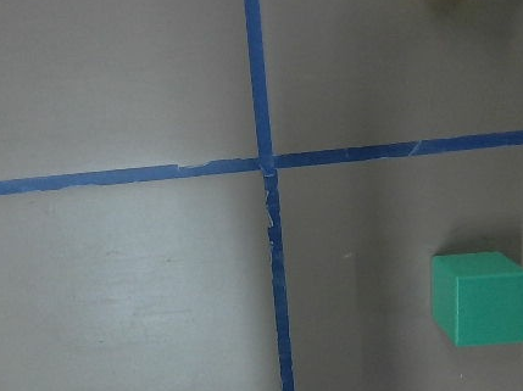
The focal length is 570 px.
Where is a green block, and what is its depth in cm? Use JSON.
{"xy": [479, 288], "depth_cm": 36.6}
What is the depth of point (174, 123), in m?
0.389
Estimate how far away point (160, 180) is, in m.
0.398
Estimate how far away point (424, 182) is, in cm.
40.0
